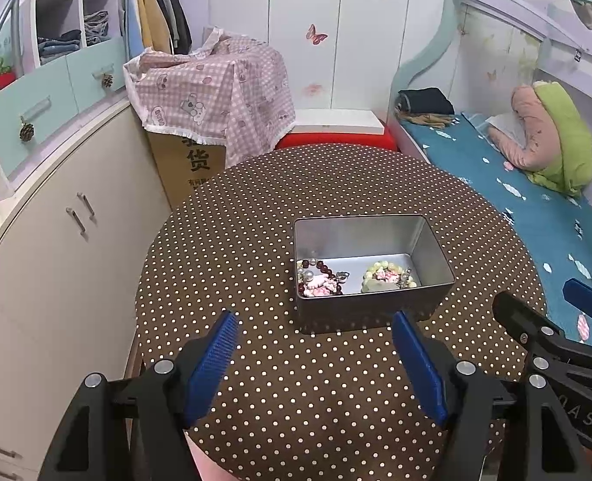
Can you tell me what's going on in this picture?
Robot gripper fingers with blue pads reach toward a round table holding an open metallic bin with beaded items inside, in a room with cabinets and a bed.
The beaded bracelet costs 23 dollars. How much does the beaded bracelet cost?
The beaded bracelet costs 23 dollars.
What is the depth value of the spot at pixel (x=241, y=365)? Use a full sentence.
The estimated depth of the spot at pixel (x=241, y=365) from the camera is 9.2 inches.
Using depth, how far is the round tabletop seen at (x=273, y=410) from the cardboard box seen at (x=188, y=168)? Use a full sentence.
The cardboard box seen at (x=188, y=168) lies at a distance from the round tabletop seen at (x=273, y=410) of about 43.2 inches.
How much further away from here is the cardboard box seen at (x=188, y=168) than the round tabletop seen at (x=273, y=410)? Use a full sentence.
Taking the round tabletop seen at (x=273, y=410) as the reference, the cardboard box seen at (x=188, y=168) is farther away by 34.8 inches.
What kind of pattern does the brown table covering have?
Small white polka dots
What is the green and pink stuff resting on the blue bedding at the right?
They look like soft pillows or cushions, one pink and one green.
